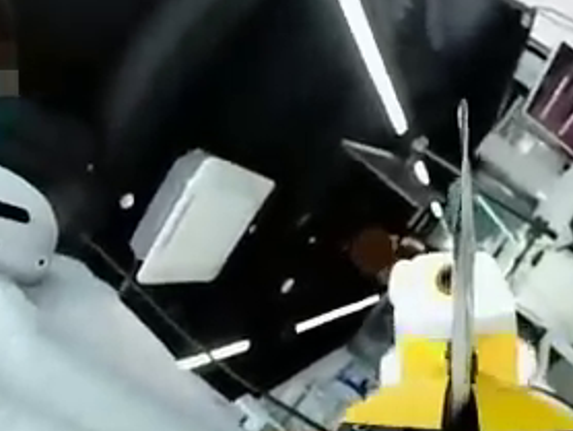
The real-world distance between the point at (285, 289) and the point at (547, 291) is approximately 362cm.
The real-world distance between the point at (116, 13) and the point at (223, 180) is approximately 126cm.
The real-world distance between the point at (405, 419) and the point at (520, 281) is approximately 182cm.
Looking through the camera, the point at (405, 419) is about 9cm away.
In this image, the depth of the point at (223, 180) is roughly 280cm.
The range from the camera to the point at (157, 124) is 253cm.
